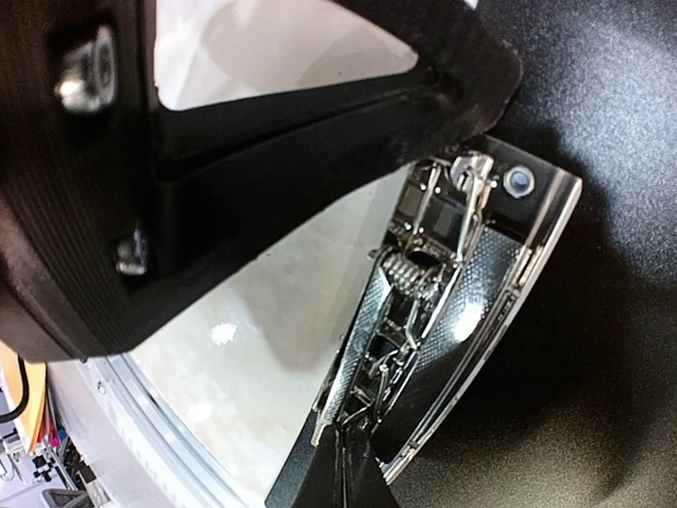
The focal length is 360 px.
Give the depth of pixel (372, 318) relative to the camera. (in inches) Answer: 3
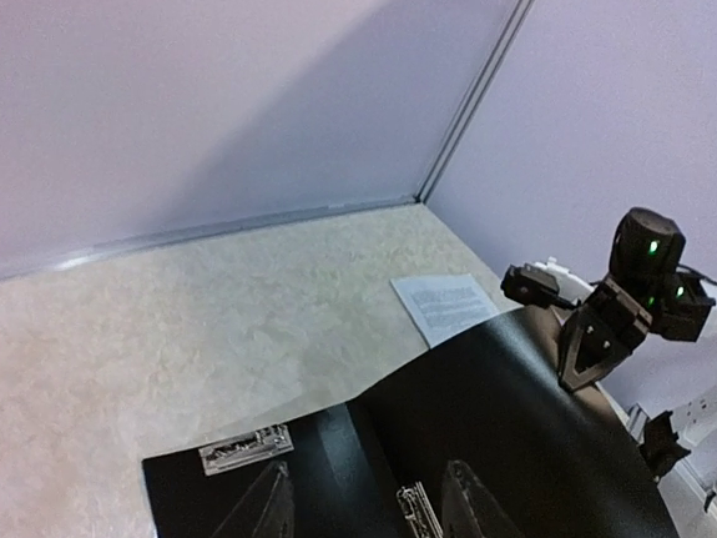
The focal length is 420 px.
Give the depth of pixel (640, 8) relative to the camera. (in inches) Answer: 23
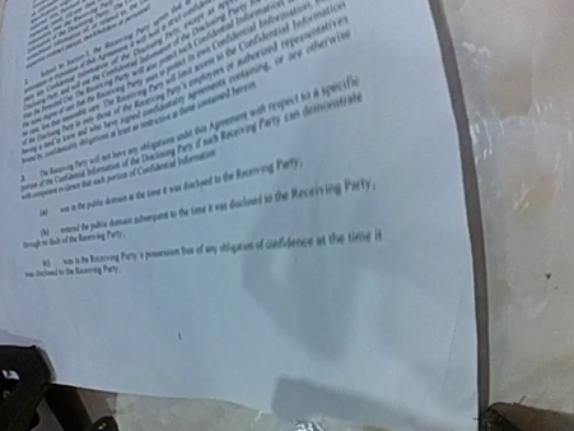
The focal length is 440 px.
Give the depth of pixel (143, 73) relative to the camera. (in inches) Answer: 6
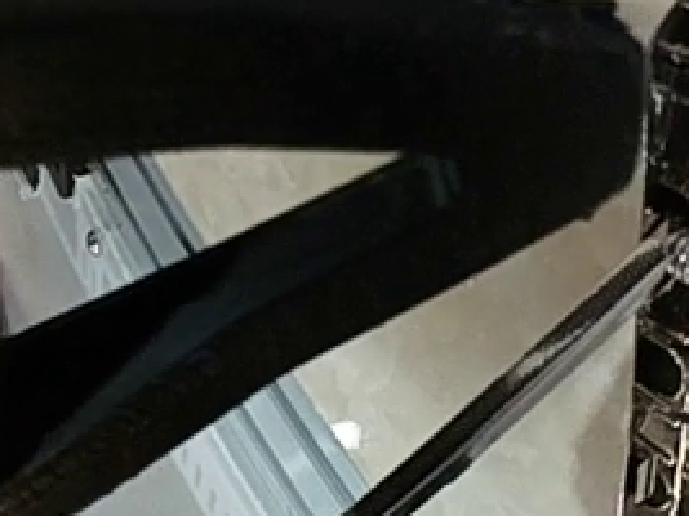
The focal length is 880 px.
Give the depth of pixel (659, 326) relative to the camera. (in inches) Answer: 4
